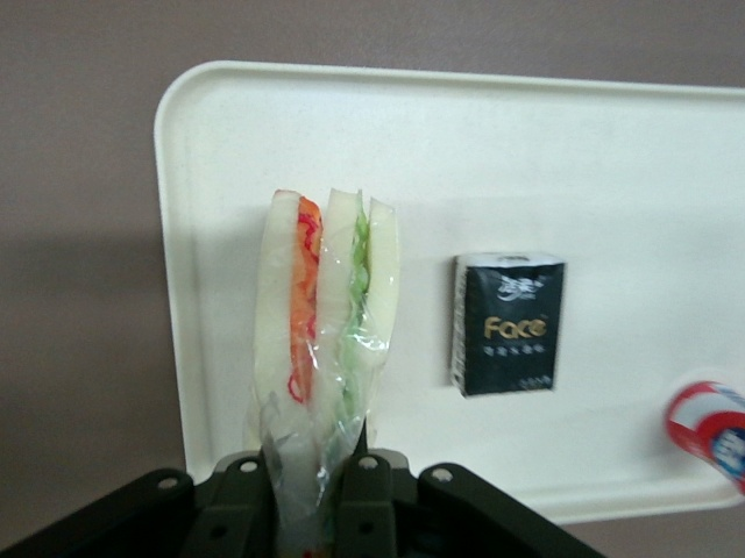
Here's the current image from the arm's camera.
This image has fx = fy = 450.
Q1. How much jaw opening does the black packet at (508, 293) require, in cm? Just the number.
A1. 5.6

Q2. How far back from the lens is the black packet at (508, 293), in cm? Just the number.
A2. 24.1

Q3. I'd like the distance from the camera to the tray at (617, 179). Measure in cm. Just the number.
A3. 25.6

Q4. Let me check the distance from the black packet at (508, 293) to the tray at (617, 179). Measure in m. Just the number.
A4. 0.094

